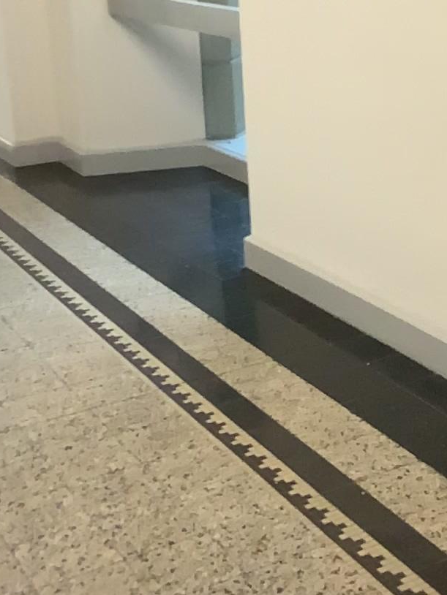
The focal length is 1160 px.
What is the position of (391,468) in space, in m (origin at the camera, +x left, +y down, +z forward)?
(-0.42, 0.43, 2.94)

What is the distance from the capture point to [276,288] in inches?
168

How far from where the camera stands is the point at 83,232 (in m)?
5.00

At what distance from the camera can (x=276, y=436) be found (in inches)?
125

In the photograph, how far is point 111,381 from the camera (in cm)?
359

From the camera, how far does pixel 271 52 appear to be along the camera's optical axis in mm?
4055

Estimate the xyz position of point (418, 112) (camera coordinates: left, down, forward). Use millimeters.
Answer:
(-565, -536, 3316)

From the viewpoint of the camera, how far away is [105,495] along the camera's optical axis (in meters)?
2.92

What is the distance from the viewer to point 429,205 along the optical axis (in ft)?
11.0

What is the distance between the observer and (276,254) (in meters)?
4.31

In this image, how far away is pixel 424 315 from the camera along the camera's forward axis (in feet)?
11.4
